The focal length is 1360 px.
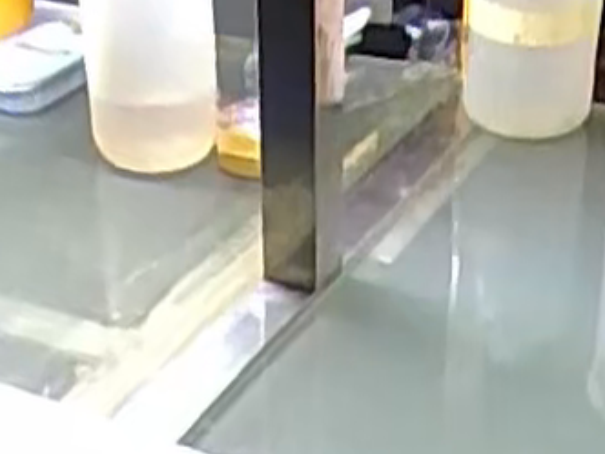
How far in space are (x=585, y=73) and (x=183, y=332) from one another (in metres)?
0.285

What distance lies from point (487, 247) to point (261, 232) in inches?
7.04

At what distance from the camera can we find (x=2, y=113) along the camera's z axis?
0.901 meters

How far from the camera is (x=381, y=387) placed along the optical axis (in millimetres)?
618

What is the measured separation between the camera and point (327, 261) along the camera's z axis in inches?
26.30

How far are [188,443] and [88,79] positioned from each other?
1.112 ft

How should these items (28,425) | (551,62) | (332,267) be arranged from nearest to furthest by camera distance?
(28,425), (332,267), (551,62)

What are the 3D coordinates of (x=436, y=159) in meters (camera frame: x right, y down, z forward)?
(0.077, -0.039, 0.801)

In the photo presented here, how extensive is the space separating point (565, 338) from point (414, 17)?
0.217 m

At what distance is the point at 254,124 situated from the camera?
2.534ft

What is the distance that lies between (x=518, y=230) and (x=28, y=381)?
0.342 m

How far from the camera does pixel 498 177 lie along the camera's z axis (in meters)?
0.808

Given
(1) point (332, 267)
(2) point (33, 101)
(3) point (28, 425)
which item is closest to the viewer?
(3) point (28, 425)

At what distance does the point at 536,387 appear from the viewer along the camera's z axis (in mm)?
887

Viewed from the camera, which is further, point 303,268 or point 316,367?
point 303,268

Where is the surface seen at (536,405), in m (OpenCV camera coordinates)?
(0.148, 0.114, 0.896)

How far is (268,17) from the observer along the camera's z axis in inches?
28.40

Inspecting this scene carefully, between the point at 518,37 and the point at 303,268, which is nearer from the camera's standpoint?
the point at 303,268

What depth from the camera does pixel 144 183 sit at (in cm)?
78.0

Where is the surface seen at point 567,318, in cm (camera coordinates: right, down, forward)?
(15.9, 5.5, 84.6)

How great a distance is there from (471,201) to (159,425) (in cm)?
32.1

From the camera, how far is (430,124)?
0.828 metres

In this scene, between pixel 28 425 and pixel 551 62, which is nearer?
pixel 28 425
